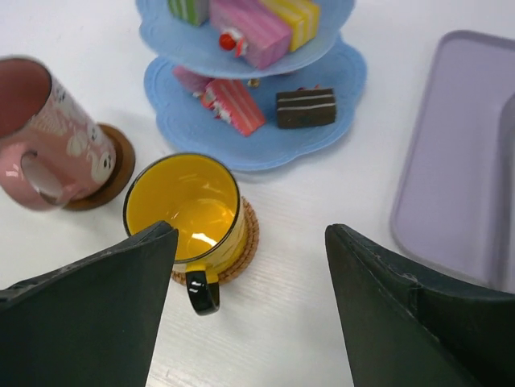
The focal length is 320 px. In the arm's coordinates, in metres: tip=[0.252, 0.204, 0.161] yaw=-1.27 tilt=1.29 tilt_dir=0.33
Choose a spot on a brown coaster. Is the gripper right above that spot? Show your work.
Brown coaster: pixel (244, 261)
Spot straight below the gripper: (264, 281)
Gap right in the image ≈ -0.020 m
Gap up in the image ≈ 0.018 m
Image right, in the arm's axes = (cos(yaw), sin(yaw)) = (cos(-1.27), sin(-1.27)) = (0.296, -0.955)
Image up, in the arm's axes = (-sin(yaw), cos(yaw)) = (0.955, 0.296)
Move = gap right × image right + gap up × image up = -0.020 × (0.296, -0.955) + 0.018 × (0.955, 0.296) = (0.011, 0.024) m
Target = tip + move = (0.252, 0.204) + (0.011, 0.024) = (0.263, 0.228) m
Distance to move = √(0.011² + 0.024²) = 0.026 m
Lined up (within 0.02 m)? 0.026 ≥ 0.02, so no
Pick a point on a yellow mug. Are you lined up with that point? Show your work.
Yellow mug: pixel (187, 189)
Spot straight below the gripper: (264, 281)
Gap right in the image ≈ -0.071 m
Gap up in the image ≈ 0.076 m
Image right, in the arm's axes = (cos(yaw), sin(yaw)) = (cos(-1.27), sin(-1.27)) = (0.296, -0.955)
Image up, in the arm's axes = (-sin(yaw), cos(yaw)) = (0.955, 0.296)
Move = gap right × image right + gap up × image up = -0.071 × (0.296, -0.955) + 0.076 × (0.955, 0.296) = (0.052, 0.090) m
Target = tip + move = (0.252, 0.204) + (0.052, 0.090) = (0.304, 0.294) m
Distance to move = √(0.052² + 0.090²) = 0.104 m
Lined up (within 0.02 m)? 0.104 ≥ 0.02, so no
